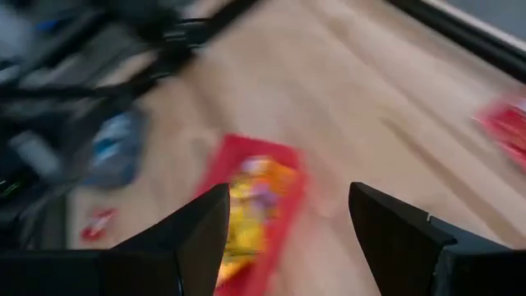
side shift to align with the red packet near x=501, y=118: right by 24.7 centimetres
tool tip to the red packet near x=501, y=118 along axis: 18.9 centimetres
